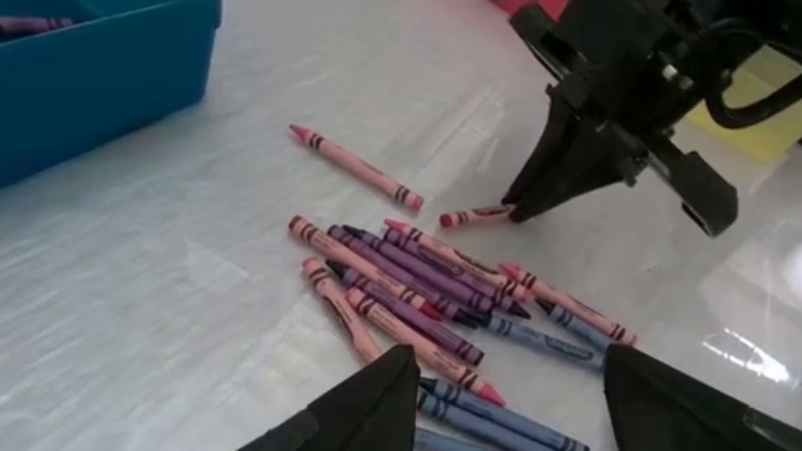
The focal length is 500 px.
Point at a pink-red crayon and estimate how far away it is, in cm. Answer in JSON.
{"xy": [345, 159], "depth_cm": 29.5}
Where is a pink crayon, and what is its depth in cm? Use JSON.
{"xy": [485, 215], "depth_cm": 31.2}
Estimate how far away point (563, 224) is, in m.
0.343
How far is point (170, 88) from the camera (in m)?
0.261
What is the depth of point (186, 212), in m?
0.241
